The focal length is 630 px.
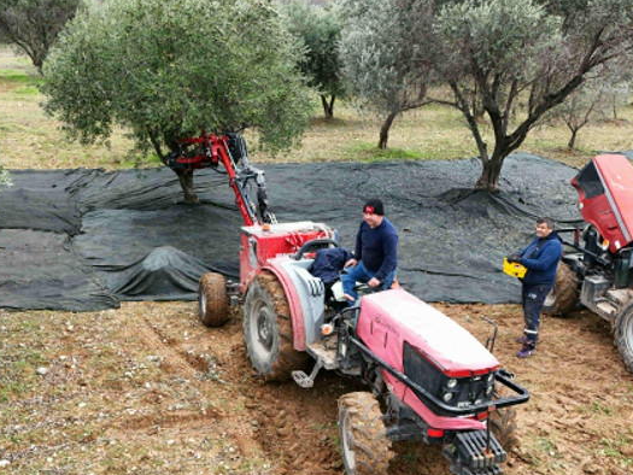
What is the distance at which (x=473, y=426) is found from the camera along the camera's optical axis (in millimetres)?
4551

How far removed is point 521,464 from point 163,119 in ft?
25.1

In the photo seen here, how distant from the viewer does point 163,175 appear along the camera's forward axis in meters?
14.2

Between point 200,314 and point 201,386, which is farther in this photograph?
point 200,314

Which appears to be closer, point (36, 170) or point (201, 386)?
point (201, 386)

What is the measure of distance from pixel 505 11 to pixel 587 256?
185 inches

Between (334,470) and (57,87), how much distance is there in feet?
28.5

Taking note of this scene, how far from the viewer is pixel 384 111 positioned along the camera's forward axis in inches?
553

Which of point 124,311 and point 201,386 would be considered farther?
point 124,311

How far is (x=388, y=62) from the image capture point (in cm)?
1298

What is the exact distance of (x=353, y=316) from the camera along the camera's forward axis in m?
5.58

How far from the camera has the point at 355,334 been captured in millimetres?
5494

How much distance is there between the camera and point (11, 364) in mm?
6452

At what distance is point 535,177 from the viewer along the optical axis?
15.6m

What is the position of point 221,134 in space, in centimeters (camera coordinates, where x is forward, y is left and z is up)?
(1074, 162, 175)

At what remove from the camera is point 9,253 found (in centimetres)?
936

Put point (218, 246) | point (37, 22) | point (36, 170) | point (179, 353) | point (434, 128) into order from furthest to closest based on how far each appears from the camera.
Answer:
1. point (37, 22)
2. point (434, 128)
3. point (36, 170)
4. point (218, 246)
5. point (179, 353)

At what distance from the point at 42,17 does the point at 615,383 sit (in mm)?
30831

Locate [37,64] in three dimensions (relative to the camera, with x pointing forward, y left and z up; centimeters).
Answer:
(3091, 1372, 852)

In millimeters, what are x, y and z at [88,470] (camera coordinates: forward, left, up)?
(4964, 1816, -1859)

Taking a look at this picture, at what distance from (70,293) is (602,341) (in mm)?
6882

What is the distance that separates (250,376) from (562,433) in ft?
10.1

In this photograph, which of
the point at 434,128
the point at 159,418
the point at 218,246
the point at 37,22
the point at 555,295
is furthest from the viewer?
the point at 37,22
